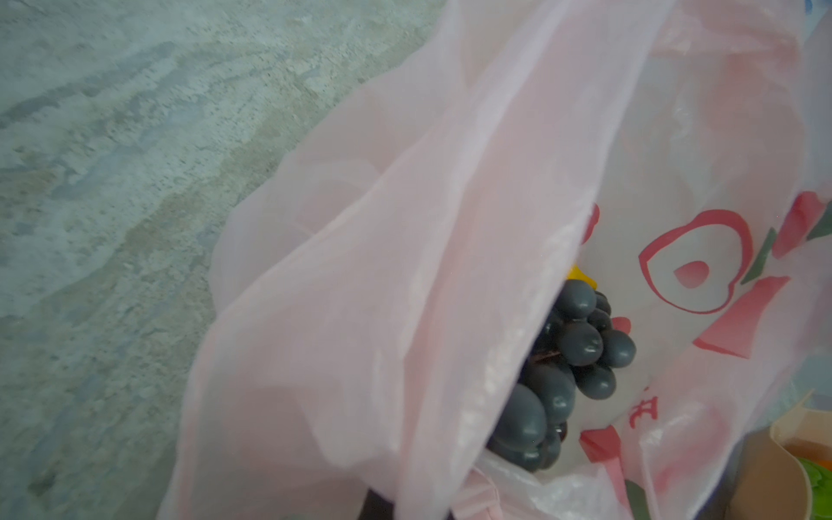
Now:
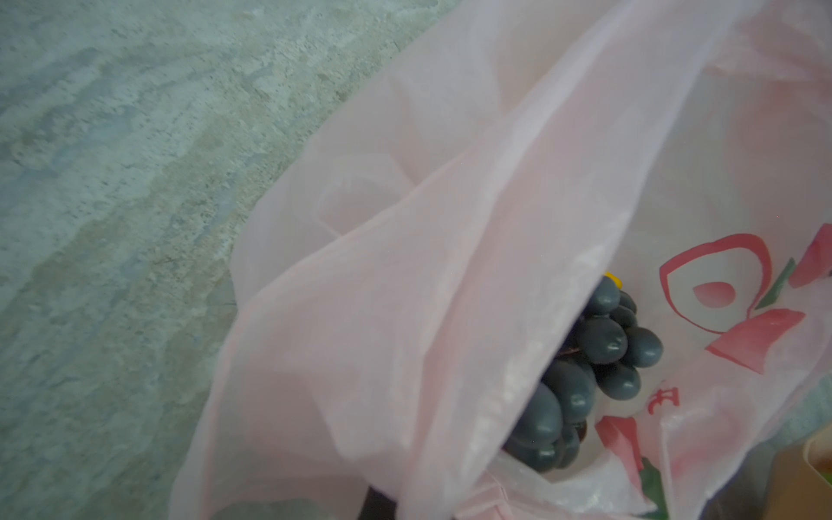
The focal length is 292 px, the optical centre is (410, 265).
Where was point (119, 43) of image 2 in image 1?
[192, 39]
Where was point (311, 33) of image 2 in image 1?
[351, 41]
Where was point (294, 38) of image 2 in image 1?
[337, 45]
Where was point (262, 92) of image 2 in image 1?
[311, 91]
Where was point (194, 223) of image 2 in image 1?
[257, 202]
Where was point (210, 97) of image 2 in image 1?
[268, 92]
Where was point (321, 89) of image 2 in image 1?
[360, 91]
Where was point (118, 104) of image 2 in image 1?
[192, 93]
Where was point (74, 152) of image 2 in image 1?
[157, 133]
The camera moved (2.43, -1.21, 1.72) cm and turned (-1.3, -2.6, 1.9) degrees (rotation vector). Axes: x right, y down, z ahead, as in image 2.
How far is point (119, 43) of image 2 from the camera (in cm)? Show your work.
In image 1: (192, 39)
Lens distortion: small, but non-square pixels can throw off triangulation
Depth ≈ 12.9 cm
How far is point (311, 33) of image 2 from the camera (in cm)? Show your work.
In image 1: (351, 41)
Lens distortion: small, but non-square pixels can throw off triangulation
Depth ≈ 17.4 cm
